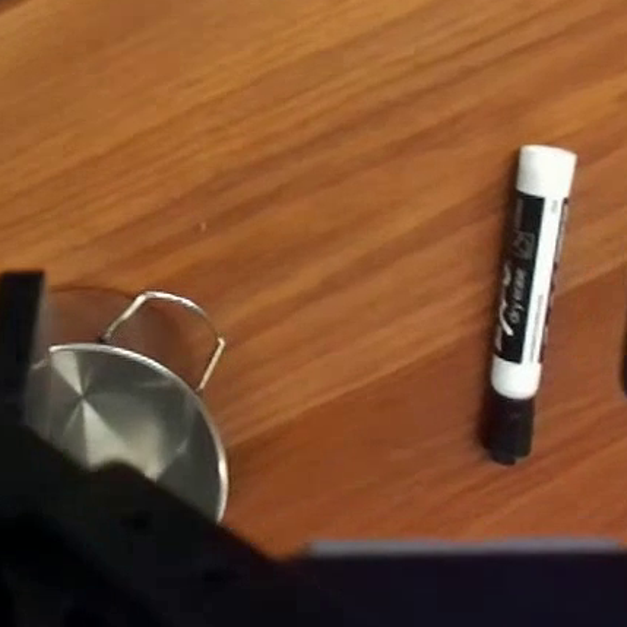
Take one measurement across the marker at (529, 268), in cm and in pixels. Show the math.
Actual size ~ 12.3 cm
Endpoints: (499, 461), (549, 147)
Size in pixels = sqrt((549 - 499)**2 + (461 - 147)**2) = 318 px
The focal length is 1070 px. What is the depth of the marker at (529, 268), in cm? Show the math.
Distance = focal length * actual size / size in pixels = 1070 * 12.3 / 318 = 41.4 cm
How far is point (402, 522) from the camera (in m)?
0.429
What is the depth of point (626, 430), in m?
0.424
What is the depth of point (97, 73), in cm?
38.9
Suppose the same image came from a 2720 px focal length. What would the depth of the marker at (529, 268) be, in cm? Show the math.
Distance = focal length * actual size / size in pixels = 2720 * 12.3 / 318 = 105.2 cm
